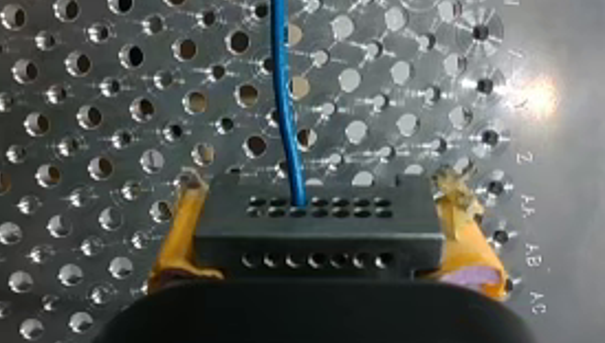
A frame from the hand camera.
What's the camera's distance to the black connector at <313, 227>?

109 mm

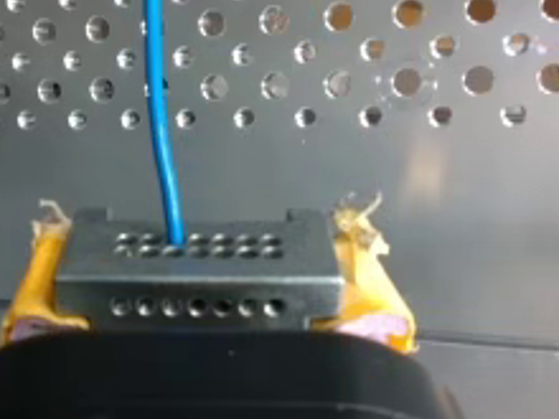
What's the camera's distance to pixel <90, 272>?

107 mm

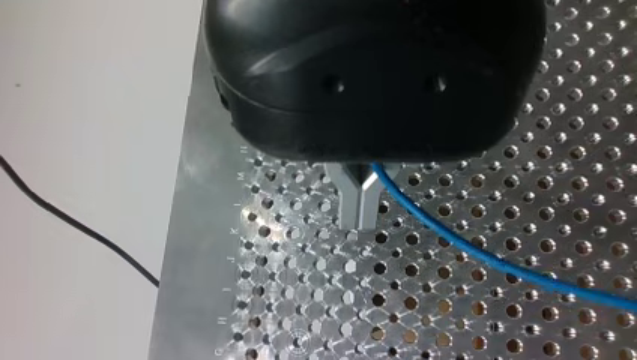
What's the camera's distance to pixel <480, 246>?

290 mm

